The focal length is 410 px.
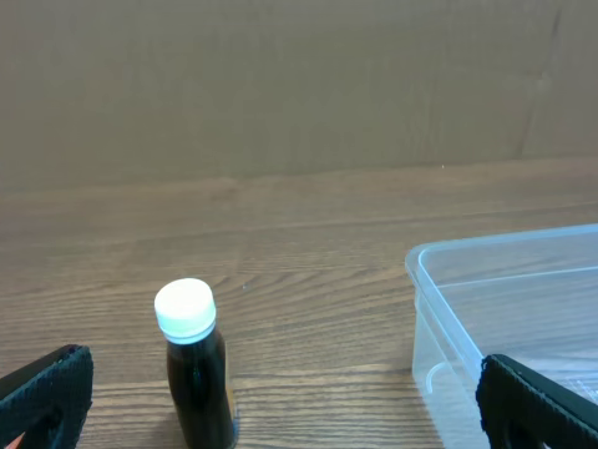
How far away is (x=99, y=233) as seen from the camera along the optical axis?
1.588 feet

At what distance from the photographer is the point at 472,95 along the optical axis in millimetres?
572

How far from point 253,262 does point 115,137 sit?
30.9cm

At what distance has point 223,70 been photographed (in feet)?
1.747

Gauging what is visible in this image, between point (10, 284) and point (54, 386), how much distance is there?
40.6 cm

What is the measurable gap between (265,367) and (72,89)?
1.518ft

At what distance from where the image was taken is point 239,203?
539 millimetres

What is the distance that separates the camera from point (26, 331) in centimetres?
34.2

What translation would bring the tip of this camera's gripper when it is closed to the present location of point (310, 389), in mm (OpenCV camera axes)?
(13, 82, 189)

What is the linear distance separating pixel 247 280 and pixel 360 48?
341 mm

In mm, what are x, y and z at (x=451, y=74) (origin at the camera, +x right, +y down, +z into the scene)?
(207, -204, 555)

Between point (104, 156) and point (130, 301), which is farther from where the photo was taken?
point (104, 156)

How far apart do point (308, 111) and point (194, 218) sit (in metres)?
0.218

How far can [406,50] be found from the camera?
0.535m

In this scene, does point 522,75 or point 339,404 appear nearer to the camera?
point 339,404

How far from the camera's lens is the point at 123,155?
58.4 centimetres

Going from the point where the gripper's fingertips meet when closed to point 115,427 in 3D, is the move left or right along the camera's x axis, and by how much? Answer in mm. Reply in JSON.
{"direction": "left", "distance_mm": 117}

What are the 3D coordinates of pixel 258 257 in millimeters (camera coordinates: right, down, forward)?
(-43, 35, 429)

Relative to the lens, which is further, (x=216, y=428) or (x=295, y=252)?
(x=295, y=252)

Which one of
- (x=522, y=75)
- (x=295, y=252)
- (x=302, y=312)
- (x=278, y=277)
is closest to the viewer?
(x=302, y=312)

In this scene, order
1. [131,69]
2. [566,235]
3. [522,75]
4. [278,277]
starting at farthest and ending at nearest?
[522,75]
[131,69]
[278,277]
[566,235]

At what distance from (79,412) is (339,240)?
377mm

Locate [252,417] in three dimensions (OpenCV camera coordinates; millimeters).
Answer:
(-31, 128, 266)

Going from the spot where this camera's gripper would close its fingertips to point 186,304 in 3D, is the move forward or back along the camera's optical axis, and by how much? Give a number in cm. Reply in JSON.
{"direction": "forward", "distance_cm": 9.9}

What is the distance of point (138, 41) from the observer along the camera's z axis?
1.663ft

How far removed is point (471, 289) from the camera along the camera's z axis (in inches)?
10.88

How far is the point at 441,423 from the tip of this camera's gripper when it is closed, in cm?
20.6
